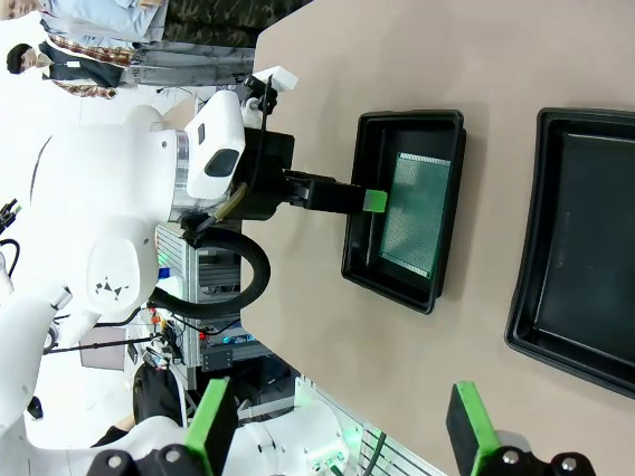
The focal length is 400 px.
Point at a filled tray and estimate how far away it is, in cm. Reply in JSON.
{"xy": [365, 251], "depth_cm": 46.3}
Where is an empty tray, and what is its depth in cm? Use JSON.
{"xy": [605, 247], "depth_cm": 25.2}
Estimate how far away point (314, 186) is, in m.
0.364
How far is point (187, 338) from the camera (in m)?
1.708
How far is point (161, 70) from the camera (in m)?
2.059
